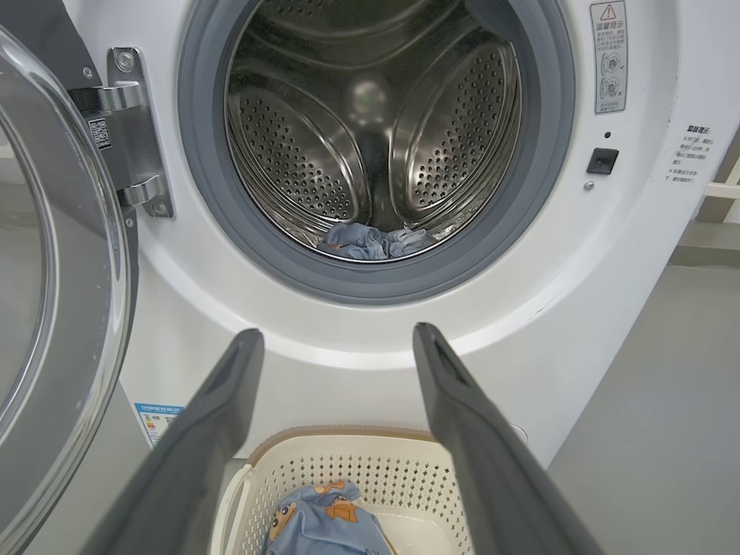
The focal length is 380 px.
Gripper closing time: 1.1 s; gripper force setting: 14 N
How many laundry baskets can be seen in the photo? There is one laundry basket.
Which has the larger depth value, the point at (444, 509) or the drum at (288, 146)? drum at (288, 146)
Distance from the point at (694, 190) to the drum at (288, 146), in cm? No need to be exact. Digits only. 52
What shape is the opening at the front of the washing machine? The opening is round.
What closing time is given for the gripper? The gripper's closing time is 1.1 s.
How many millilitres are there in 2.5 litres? There are 2,500 millilitres in 2.5 litres.
How do the point at (637, 467) and the point at (321, 348) compare, which is closer to the camera? point at (321, 348)
what is the distance from camera to the point at (375, 192) minus the distance to the point at (248, 486)
(Unit: cm) No need to be exact. Digits only. 27
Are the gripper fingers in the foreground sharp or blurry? Blurry and out of focus.
